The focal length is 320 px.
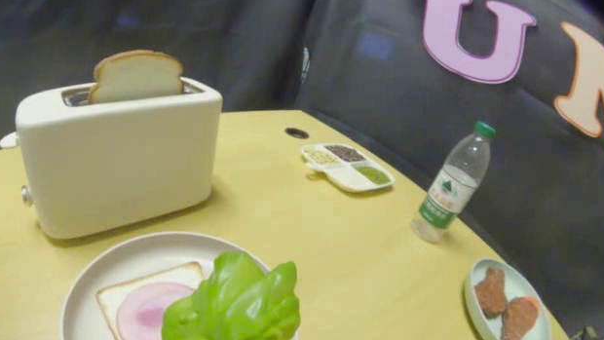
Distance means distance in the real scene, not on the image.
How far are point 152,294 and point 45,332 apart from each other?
11.3 centimetres

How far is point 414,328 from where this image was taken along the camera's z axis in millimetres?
306

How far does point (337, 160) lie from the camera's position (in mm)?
598

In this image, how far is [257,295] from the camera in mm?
144

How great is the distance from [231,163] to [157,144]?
8.83 inches

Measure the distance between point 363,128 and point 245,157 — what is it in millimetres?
428

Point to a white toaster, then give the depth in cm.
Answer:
[117, 157], 26.8 cm

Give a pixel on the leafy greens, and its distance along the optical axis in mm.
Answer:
[234, 313], 135 mm

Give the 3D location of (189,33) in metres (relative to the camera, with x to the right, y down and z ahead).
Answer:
(-0.259, -0.434, 0.741)

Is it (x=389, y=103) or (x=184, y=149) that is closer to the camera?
(x=184, y=149)

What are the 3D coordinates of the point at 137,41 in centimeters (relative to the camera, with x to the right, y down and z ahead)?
(-36.8, -40.1, 66.9)

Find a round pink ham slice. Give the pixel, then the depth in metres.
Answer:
[144, 318], 0.204 metres

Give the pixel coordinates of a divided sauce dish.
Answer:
[349,166]

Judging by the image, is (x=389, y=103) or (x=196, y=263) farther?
(x=389, y=103)

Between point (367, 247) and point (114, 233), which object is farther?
point (367, 247)

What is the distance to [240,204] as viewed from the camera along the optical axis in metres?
0.423

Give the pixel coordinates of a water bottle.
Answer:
(453, 181)

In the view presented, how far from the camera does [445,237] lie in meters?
0.511

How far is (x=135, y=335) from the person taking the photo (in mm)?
187

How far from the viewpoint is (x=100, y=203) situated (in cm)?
27.7

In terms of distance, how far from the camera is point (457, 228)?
1.820ft

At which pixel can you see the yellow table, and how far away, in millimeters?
[380, 327], 295 millimeters

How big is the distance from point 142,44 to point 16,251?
0.653m
